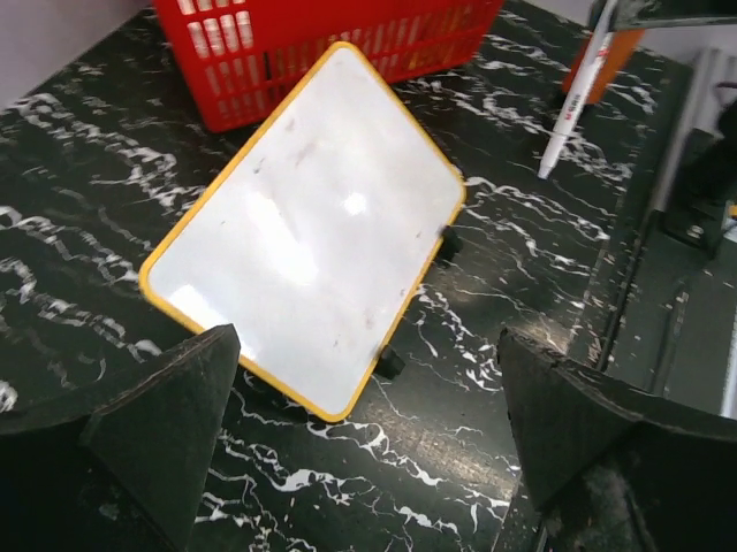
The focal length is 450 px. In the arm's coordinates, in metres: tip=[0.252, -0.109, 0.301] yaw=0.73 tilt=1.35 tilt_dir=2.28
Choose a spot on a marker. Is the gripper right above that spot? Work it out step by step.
Marker: at (594, 56)
Where the gripper would land: (339, 449)
Error right in the picture ≈ 0.131 m
Error up in the picture ≈ 0.181 m
Picture right, in the arm's axes = (cos(yaw), sin(yaw)) = (cos(0.73), sin(0.73)) = (0.745, 0.667)
Picture up, in the arm's axes = (-sin(yaw), cos(yaw)) = (-0.667, 0.745)
Move = error right × picture right + error up × picture up = 0.131 × (0.745, 0.667) + 0.181 × (-0.667, 0.745) = (-0.023, 0.222) m
New position = tip + move = (0.252, -0.109) + (-0.023, 0.222) = (0.229, 0.113) m
Length of the move = √((-0.023)² + 0.222²) = 0.223 m
Lined up (within 0.02 m)? 0.223 ≥ 0.02, so no
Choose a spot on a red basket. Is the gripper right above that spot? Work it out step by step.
Red basket: at (242, 51)
Where the gripper would land: (339, 449)
Error right in the picture ≈ -0.117 m
Error up in the picture ≈ 0.358 m
Picture right, in the arm's axes = (cos(yaw), sin(yaw)) = (cos(0.73), sin(0.73)) = (0.745, 0.667)
Picture up, in the arm's axes = (-sin(yaw), cos(yaw)) = (-0.667, 0.745)
Move = error right × picture right + error up × picture up = -0.117 × (0.745, 0.667) + 0.358 × (-0.667, 0.745) = (-0.326, 0.189) m
New position = tip + move = (0.252, -0.109) + (-0.326, 0.189) = (-0.074, 0.080) m
Length of the move = √((-0.326)² + 0.189²) = 0.377 m
Lined up (within 0.02 m)? 0.377 ≥ 0.02, so no
